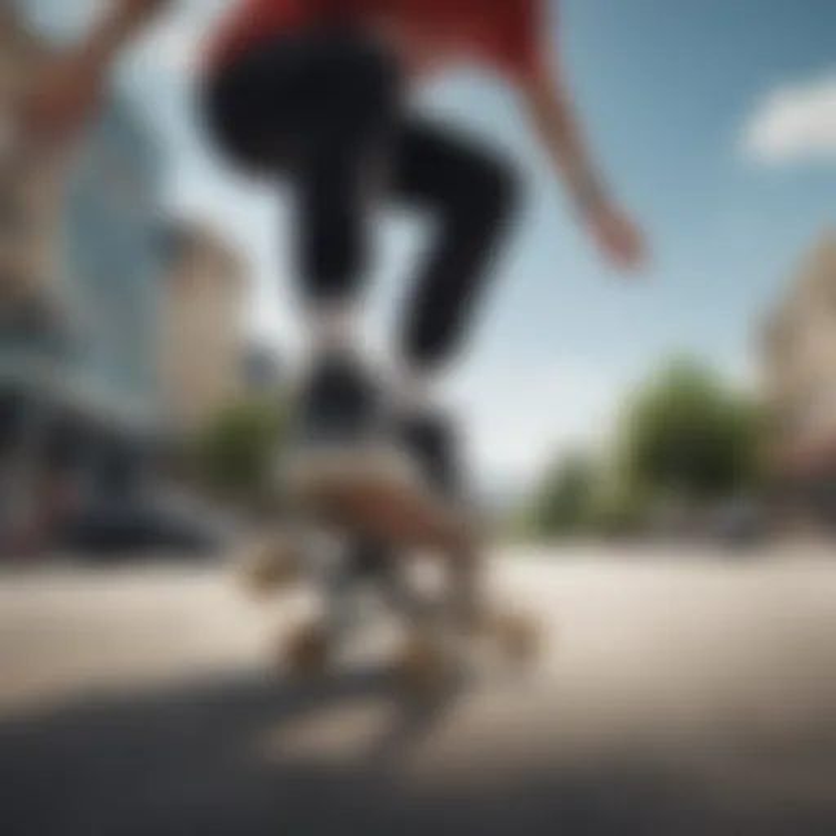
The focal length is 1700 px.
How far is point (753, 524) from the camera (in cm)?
284.7
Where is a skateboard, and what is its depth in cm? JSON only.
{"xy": [413, 613], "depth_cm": 284.8}
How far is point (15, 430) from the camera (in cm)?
300.6
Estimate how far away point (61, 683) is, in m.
2.779
